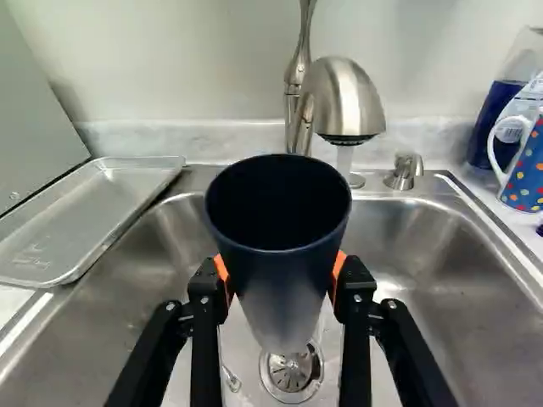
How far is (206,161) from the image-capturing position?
0.478 metres

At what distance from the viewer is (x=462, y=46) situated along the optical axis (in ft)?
1.081

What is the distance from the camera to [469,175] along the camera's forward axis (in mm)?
389

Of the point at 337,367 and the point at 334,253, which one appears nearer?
the point at 334,253

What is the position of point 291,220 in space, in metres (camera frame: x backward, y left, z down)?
(-0.174, -0.010, 0.007)

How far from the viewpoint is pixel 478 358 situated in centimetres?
25.6

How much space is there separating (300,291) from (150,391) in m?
0.081

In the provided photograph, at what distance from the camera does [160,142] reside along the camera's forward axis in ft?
1.522

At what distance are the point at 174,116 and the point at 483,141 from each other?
1.990 ft

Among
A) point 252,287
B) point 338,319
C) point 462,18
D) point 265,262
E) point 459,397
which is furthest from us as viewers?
point 462,18

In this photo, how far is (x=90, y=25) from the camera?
0.355 meters

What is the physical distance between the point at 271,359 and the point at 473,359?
30.2 cm

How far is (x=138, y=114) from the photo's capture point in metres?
0.455

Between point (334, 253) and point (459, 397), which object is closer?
point (334, 253)

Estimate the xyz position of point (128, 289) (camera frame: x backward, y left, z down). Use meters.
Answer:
(-0.307, 0.232, 0.119)

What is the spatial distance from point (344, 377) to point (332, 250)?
53mm

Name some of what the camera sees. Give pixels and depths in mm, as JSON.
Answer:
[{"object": "round metal drain", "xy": [292, 373], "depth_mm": 345}, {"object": "brushed metal faucet", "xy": [349, 97], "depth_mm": 139}, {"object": "shallow metal tray", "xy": [102, 213], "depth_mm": 348}, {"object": "stainless steel sink", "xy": [442, 254], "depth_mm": 336}]

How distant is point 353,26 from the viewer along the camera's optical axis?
332 mm
